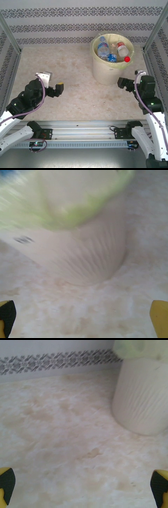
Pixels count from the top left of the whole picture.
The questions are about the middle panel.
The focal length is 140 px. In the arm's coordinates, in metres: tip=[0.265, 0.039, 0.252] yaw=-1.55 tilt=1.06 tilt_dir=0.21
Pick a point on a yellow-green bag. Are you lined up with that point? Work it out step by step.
Yellow-green bag: at (40, 208)
Going straight down, the gripper lands at: (120, 332)
Gap right in the image ≈ -0.028 m
Gap up in the image ≈ 0.080 m
Image right, in the arm's axes = (cos(yaw), sin(yaw)) = (cos(-1.55), sin(-1.55)) = (0.021, -1.000)
Image up, in the arm's axes = (-sin(yaw), cos(yaw)) = (1.000, 0.021)
Move = gap right × image right + gap up × image up = -0.028 × (0.021, -1.000) + 0.080 × (1.000, 0.021) = (0.079, 0.030) m
Target = tip + move = (0.265, 0.039) + (0.079, 0.030) = (0.344, 0.069) m
Distance to move = √(0.079² + 0.030²) = 0.085 m
Lined up (within 0.02 m)? 0.085 ≥ 0.02, so no
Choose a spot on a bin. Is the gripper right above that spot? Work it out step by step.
Bin: at (89, 250)
Going straight down, the gripper lands at: (120, 332)
Gap right in the image ≈ -0.015 m
Gap up in the image ≈ 0.102 m
Image right, in the arm's axes = (cos(yaw), sin(yaw)) = (cos(-1.55), sin(-1.55)) = (0.021, -1.000)
Image up, in the arm's axes = (-sin(yaw), cos(yaw)) = (1.000, 0.021)
Move = gap right × image right + gap up × image up = -0.015 × (0.021, -1.000) + 0.102 × (1.000, 0.021) = (0.102, 0.017) m
Target = tip + move = (0.265, 0.039) + (0.102, 0.017) = (0.367, 0.056) m
Distance to move = √(0.102² + 0.017²) = 0.103 m
Lined up (within 0.02 m)? 0.103 ≥ 0.02, so no
